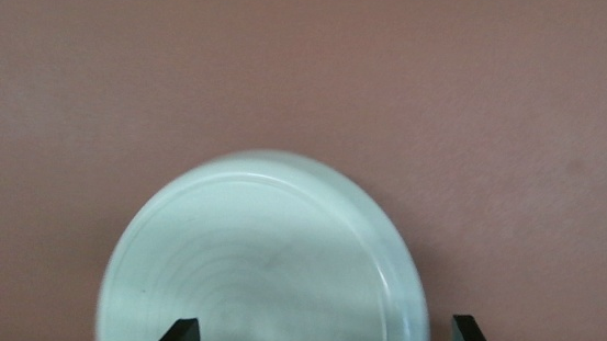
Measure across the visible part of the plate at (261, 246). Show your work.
Actual size ≈ 17.3 cm
Opposite edges: (102, 286), (420, 286)
Size in the image = 420 - 102 = 318 px
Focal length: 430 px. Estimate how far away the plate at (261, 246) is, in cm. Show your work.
Distance = focal length × actual size / size in the image = 430 × 17.3 / 318 = 23.4 cm
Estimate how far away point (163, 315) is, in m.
0.23
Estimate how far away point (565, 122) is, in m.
0.23
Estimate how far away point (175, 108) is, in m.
0.26
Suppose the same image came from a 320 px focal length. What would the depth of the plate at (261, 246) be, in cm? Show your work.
Distance = focal length × actual size / size in the image = 320 × 17.3 / 318 = 17.4 cm
